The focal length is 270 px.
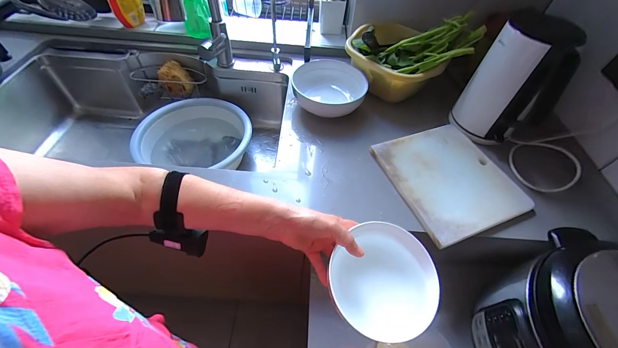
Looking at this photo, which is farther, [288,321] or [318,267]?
[288,321]

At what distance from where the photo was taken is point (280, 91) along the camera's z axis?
0.84 metres

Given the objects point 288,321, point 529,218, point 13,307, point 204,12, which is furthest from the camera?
point 288,321

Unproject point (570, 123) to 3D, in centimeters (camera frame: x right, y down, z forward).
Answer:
(60.6, -11.6, 62.9)

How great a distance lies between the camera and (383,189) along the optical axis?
54.1cm

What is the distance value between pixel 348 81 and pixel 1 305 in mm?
693

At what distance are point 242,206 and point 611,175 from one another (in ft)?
2.49

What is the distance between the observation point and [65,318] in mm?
178

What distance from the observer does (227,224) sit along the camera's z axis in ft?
1.21

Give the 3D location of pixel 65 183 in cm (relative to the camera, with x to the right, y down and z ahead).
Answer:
(-22.9, 0.8, 25.5)

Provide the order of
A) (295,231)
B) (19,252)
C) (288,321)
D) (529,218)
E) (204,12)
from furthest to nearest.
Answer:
(288,321) → (204,12) → (529,218) → (295,231) → (19,252)

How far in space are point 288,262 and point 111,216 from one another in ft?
2.38

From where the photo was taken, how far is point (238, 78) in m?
0.84

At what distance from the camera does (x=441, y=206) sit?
0.51m

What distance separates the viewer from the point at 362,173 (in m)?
0.57

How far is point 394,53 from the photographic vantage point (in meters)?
0.66

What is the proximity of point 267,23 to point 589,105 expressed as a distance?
35.35 inches

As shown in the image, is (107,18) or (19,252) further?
(107,18)

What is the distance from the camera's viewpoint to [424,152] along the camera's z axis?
0.59m

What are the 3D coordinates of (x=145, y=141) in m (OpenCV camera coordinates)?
(-0.507, -0.100, 0.844)

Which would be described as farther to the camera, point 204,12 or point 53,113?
point 53,113

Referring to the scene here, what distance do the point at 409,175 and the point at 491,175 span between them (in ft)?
0.59

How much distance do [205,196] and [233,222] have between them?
0.05m
